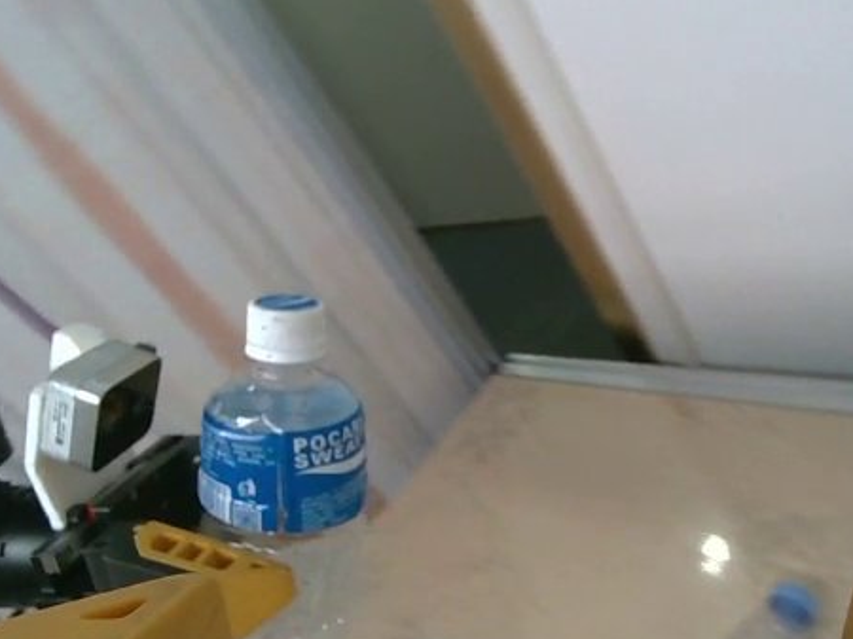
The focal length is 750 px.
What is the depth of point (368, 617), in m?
0.778
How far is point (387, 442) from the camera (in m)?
0.992
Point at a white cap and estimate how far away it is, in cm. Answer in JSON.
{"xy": [289, 327], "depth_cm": 28.8}
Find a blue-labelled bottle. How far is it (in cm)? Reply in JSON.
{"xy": [283, 429], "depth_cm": 28.6}
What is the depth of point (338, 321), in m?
0.931
